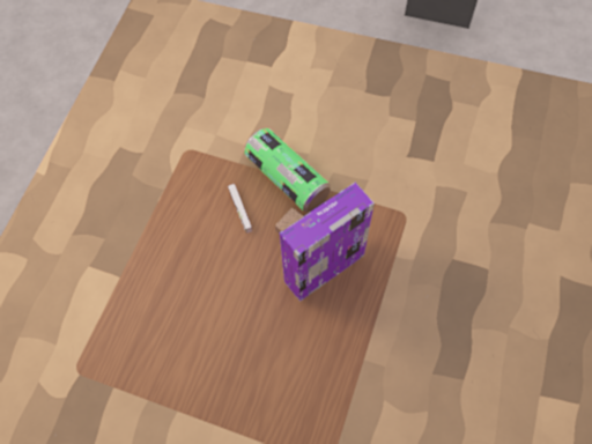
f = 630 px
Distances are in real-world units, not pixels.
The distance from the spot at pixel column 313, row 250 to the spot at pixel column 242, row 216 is 19.3 centimetres.
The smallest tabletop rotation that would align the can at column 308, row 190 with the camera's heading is 40°.
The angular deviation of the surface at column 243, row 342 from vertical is 90°.
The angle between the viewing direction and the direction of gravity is 26°.
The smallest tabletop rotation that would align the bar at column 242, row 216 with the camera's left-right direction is 69°.
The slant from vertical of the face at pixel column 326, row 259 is 0°.
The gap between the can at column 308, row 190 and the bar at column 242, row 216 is 4.2 centimetres.
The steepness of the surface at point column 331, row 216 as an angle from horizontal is 0°.
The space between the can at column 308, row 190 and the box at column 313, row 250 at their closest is 5.9 centimetres.
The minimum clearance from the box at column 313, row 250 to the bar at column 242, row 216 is 8.9 centimetres.
